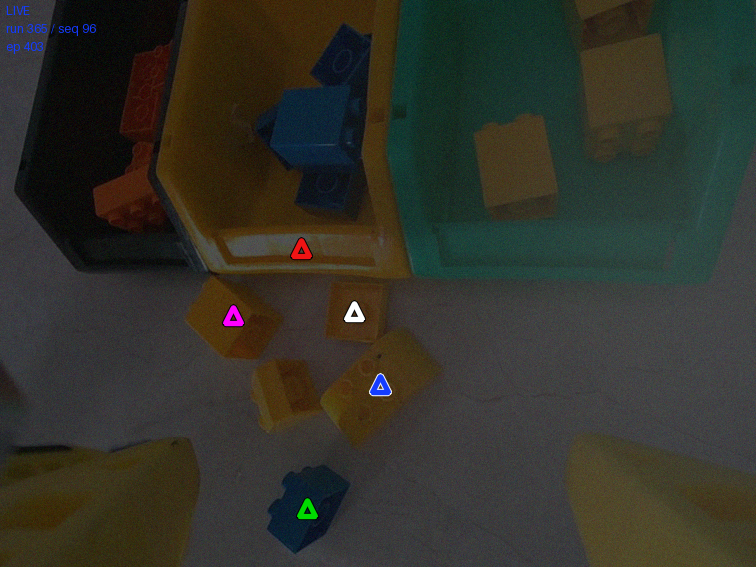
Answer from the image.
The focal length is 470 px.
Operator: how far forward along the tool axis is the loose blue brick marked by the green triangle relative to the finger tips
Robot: About 83 mm.
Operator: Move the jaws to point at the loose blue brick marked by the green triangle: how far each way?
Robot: Translate 33 mm left and 121 mm down.
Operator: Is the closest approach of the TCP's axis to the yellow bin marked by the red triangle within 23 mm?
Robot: nope
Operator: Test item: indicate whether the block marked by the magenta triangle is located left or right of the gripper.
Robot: That's left.
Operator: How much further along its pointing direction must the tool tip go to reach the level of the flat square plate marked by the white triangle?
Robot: 154 mm or so.
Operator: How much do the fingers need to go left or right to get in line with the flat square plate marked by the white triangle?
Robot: Should be 12 mm left.
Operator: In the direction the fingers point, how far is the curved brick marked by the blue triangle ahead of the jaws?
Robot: Around 117 mm to go.
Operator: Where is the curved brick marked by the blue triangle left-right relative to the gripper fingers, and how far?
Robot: My estimate is 2 mm right.
